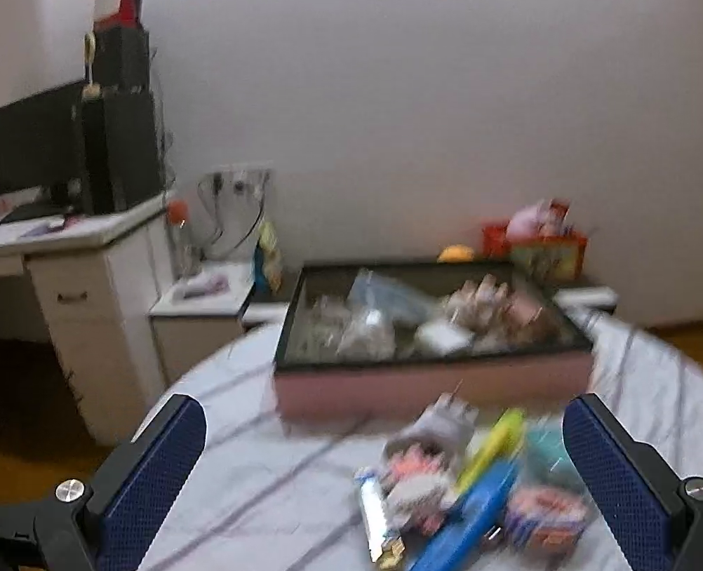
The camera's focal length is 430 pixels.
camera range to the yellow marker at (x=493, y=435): 29 cm.
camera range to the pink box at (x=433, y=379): 34 cm.
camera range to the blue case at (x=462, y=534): 21 cm.
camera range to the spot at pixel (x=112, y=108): 104 cm.
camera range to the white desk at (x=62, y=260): 97 cm.
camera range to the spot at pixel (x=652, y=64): 124 cm.
